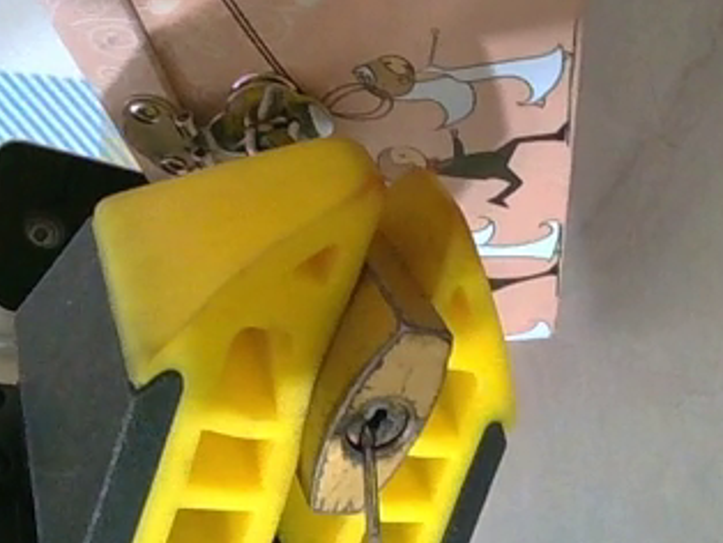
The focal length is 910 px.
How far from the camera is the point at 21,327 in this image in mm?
138

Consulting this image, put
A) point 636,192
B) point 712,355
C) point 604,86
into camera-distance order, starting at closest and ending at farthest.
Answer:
point 712,355 < point 636,192 < point 604,86

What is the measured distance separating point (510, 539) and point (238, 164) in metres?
0.225

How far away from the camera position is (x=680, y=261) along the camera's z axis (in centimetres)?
22.0

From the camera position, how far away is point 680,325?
0.218m

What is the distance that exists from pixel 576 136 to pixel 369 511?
0.189 meters

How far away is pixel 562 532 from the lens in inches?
10.68

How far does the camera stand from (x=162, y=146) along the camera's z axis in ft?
0.541

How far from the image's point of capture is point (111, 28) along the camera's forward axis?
0.141 m

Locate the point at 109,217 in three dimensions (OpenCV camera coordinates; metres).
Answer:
(-0.034, -0.007, 0.122)

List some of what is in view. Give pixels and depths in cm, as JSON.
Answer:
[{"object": "key", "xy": [371, 493], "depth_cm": 11.6}]

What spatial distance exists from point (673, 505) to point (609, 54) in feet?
0.417

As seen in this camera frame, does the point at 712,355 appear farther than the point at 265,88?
Yes

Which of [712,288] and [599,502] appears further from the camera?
[599,502]

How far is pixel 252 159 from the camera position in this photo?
121mm

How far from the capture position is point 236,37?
5.69 inches

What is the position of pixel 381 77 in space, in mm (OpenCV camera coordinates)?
(3, -33, 153)

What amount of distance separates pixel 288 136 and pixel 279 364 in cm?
6.2
